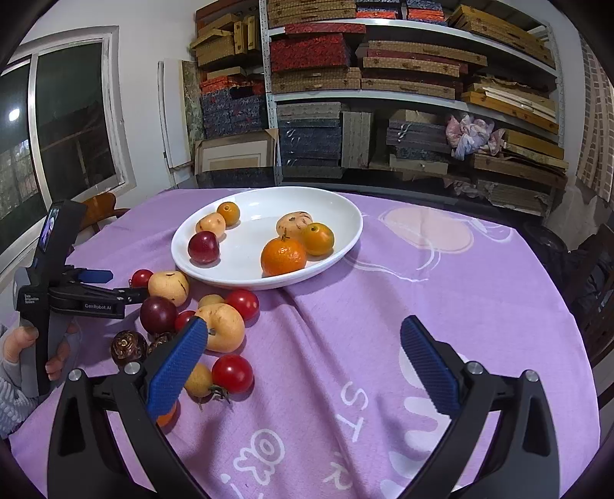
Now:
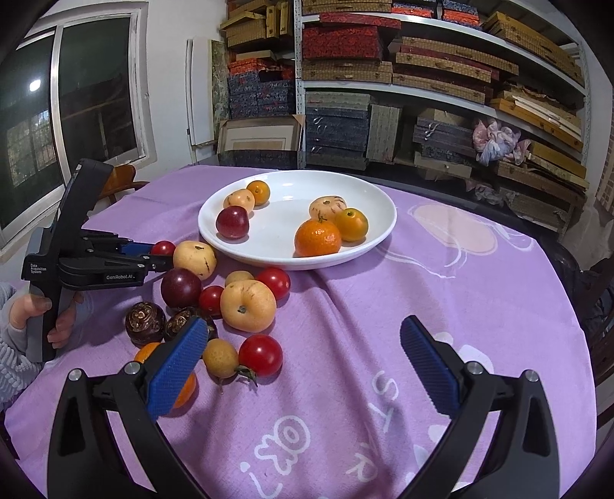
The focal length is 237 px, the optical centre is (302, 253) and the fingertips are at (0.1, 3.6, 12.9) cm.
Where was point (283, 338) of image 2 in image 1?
[254, 356]
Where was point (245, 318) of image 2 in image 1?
[215, 340]
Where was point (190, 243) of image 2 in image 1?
[162, 272]
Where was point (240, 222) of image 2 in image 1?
[210, 246]
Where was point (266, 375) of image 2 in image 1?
[237, 393]
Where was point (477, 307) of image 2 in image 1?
[453, 307]
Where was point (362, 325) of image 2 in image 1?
[330, 338]
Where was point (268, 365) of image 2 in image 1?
[238, 383]
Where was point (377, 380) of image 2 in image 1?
[346, 391]
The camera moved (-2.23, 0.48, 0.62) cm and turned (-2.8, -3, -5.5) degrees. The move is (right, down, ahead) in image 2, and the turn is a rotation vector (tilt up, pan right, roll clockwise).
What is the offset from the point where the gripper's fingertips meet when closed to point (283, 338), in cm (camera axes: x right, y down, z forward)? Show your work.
Match in image 1: (254, 356)
Lens distortion: too large to triangulate
Depth by eye ≈ 17.9 cm
Right of the camera ≈ -1.6 cm
Down from the camera ≈ 6.7 cm
From the fingertips = (right, down, depth) - fingertips = (-1.6, 6.7, 17.9) - (0.1, 3.6, 12.9) = (-1.7, 3.1, 5.0) cm
Is that point where the fingertips would close? no
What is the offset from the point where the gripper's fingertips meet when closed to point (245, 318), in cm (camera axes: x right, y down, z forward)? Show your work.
Match in image 1: (215, 340)
Lens distortion: too large to triangulate
Depth by eye ≈ 17.2 cm
Right of the camera ≈ -4.4 cm
Down from the camera ≈ 5.0 cm
From the fingertips = (right, down, depth) - fingertips = (-4.4, 5.0, 17.2) - (0.1, 3.6, 12.9) = (-4.5, 1.4, 4.3) cm
Is that point where the fingertips would close? no
